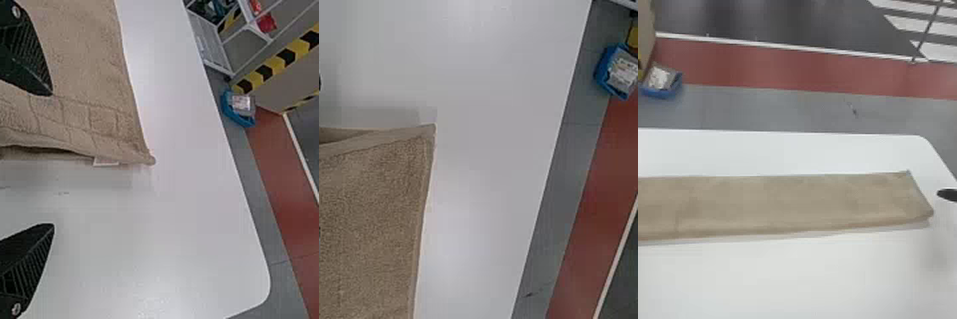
The z-distance from the camera to the towel seen at (363, 219) is 25 cm.
In this image, the depth of the point at (354, 92) is roughly 21 cm.
The estimated distance from the point at (563, 99) to the towel seen at (363, 219) is 26 cm.
A string stretched from the point at (563, 49) to the point at (354, 92) would measure 23 cm.
The estimated depth of the point at (563, 99) from the camera is 36 cm.
Seen from the camera, the point at (590, 294) lies at a depth of 284 cm.
Relative to the camera, the point at (563, 49) sits at a depth of 33 cm.
In the depth comparison of the point at (602, 109) and the point at (594, 205), the closer one is the point at (602, 109).
